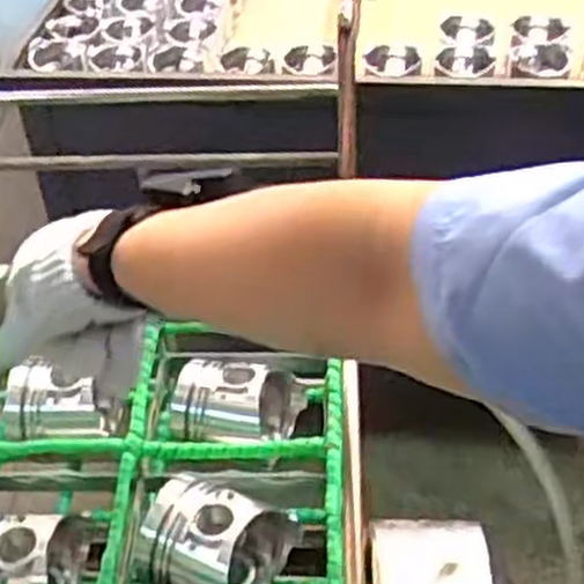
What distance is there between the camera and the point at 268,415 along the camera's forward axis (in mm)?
791

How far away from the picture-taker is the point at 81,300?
51.3 centimetres

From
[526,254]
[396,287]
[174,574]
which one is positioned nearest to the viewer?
[526,254]

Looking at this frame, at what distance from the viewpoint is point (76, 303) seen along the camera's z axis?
0.52 meters

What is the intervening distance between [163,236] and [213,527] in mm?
291

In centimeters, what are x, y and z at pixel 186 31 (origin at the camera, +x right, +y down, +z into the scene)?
(-17.1, -42.3, 142.3)

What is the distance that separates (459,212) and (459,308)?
0.127 feet

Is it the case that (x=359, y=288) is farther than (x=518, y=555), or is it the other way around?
(x=518, y=555)

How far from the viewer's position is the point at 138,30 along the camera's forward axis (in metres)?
1.43

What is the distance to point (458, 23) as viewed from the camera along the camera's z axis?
4.371 feet

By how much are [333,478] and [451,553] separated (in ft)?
0.35

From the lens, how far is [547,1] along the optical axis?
5.660 feet

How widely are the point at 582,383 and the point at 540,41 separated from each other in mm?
1094

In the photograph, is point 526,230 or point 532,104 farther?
point 532,104

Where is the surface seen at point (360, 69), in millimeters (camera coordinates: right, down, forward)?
(100, -327, 1299)

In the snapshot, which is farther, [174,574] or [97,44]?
[97,44]

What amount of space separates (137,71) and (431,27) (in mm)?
591

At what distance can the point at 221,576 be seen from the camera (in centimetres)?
64.4

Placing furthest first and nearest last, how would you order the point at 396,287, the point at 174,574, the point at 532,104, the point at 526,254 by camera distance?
the point at 532,104, the point at 174,574, the point at 396,287, the point at 526,254

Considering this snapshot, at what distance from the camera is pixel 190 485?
0.68 meters

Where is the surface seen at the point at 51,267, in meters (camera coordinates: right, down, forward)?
(-0.139, -0.014, 0.511)

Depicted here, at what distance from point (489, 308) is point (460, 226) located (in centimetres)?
3.7

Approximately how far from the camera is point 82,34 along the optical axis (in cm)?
142.8
